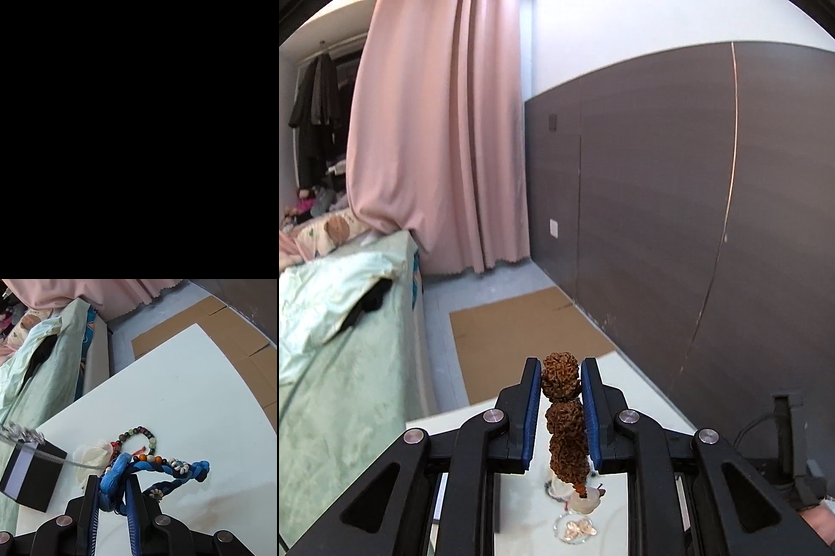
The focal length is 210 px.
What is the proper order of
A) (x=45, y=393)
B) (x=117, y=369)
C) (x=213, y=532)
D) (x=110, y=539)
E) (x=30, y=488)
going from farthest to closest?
(x=117, y=369) > (x=45, y=393) > (x=30, y=488) > (x=110, y=539) > (x=213, y=532)

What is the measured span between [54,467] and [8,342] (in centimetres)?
193.5

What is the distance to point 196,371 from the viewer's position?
0.265m

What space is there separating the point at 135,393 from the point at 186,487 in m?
0.174

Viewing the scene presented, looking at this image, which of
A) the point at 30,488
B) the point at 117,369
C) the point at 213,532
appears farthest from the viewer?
the point at 117,369

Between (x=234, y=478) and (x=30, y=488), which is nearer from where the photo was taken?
(x=234, y=478)

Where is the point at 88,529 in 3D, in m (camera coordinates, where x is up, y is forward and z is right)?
(-0.045, 0.072, -0.019)

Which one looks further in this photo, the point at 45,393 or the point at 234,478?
the point at 45,393

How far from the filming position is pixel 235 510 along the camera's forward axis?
0.489 ft

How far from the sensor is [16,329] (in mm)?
1574

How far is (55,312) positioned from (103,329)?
1.477ft

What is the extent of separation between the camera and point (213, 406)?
22.2 centimetres

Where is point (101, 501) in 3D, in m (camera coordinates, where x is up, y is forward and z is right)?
(-0.046, 0.104, -0.020)

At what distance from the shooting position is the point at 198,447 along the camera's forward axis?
20.8 cm

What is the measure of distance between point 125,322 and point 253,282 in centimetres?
125.7

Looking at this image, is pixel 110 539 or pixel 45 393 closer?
pixel 110 539

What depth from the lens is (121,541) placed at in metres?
0.192

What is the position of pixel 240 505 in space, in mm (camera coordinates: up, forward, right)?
(-72, 149, 90)

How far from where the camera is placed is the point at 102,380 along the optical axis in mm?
994

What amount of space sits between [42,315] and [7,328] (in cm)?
81.6

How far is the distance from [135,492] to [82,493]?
0.199 m

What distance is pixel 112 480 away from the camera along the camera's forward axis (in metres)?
0.109

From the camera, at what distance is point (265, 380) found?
66.1cm
